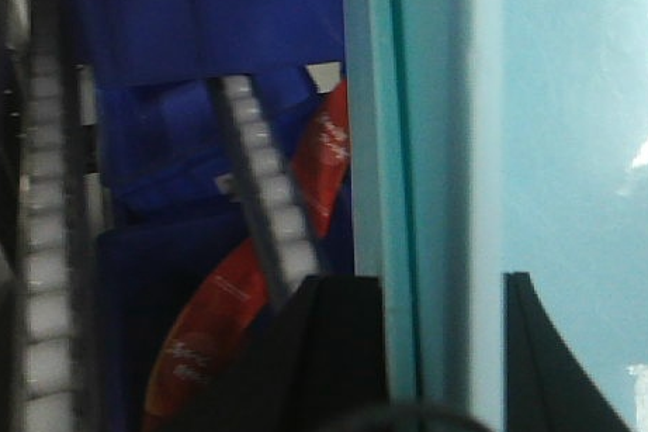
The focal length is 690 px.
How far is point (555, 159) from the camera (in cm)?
17.6
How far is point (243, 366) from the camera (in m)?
0.083
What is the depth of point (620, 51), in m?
0.177
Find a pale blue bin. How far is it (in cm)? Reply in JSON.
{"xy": [645, 92], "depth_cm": 18.0}
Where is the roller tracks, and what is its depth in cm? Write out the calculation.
Position in the image: (267, 192)
Opposite edges: (238, 197), (294, 178)
Apparent span = √((294 − 238)² + (197 − 178)²) = 59 px
Actual span ≈ 4.5 cm
Distance from the camera = focal length × actual span ÷ apparent span = 690 × 4.5 ÷ 59 = 52.6 cm
